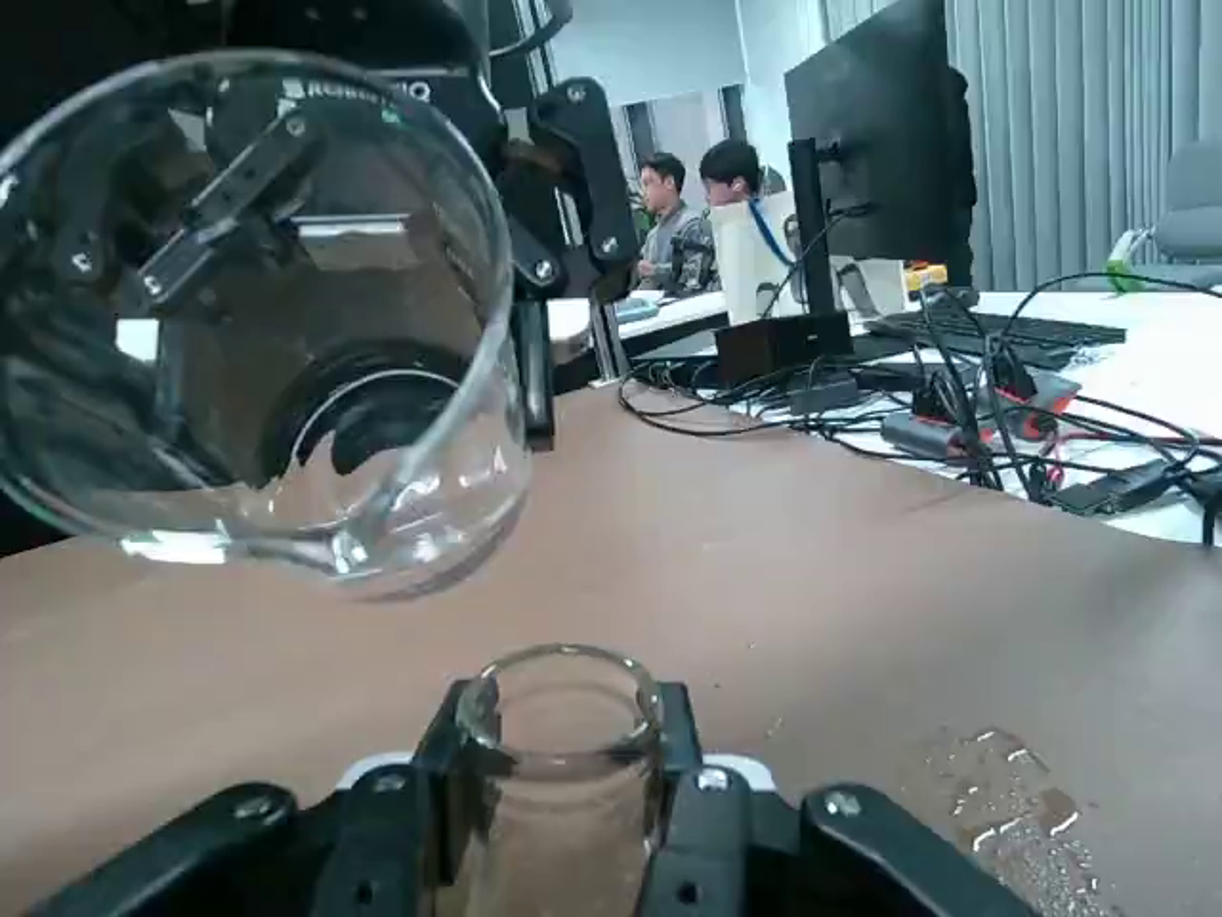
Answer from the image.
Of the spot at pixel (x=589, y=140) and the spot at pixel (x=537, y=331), the spot at pixel (x=589, y=140) is higher.
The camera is 0.256 m above the table.
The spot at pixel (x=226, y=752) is 0.000 m above the table.
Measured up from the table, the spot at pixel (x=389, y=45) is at 0.325 m.
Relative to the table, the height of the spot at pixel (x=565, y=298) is 0.239 m.
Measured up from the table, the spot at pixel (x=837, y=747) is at 0.000 m.
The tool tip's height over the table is 0.162 m.
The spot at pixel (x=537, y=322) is 0.234 m above the table.
